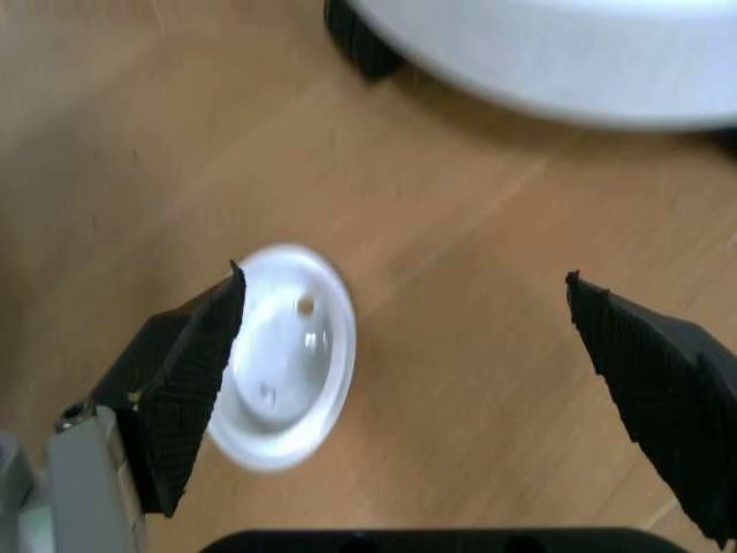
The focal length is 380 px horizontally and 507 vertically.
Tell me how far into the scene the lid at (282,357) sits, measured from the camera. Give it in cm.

22.2 centimeters

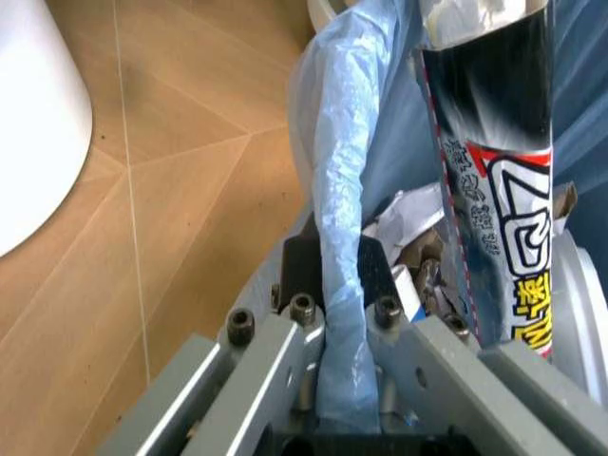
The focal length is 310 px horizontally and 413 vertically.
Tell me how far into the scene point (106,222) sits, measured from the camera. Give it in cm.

45.1 centimeters

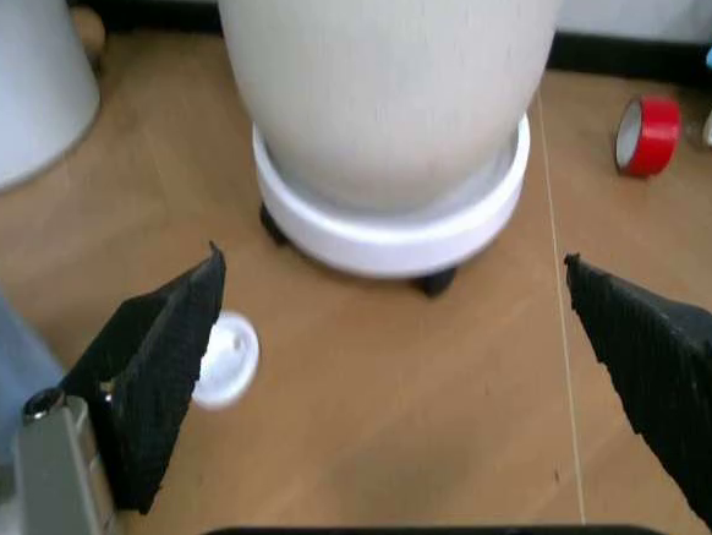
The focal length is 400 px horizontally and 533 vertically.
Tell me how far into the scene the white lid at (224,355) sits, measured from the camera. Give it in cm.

49.6 centimeters

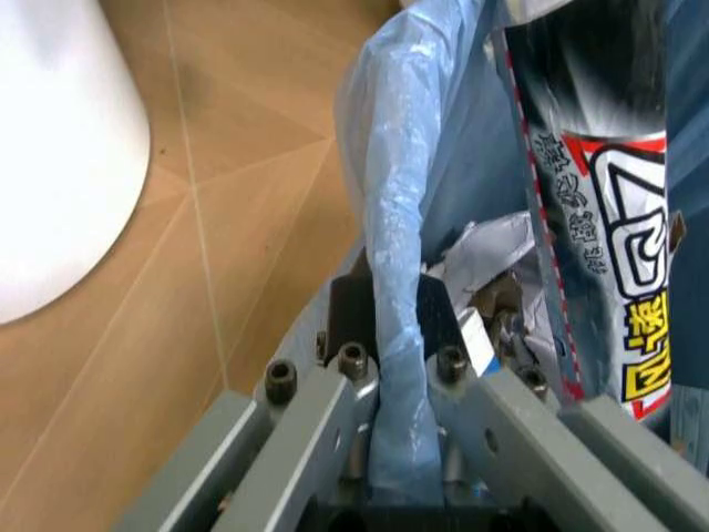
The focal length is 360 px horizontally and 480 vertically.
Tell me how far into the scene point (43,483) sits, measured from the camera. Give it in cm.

37.1 centimeters

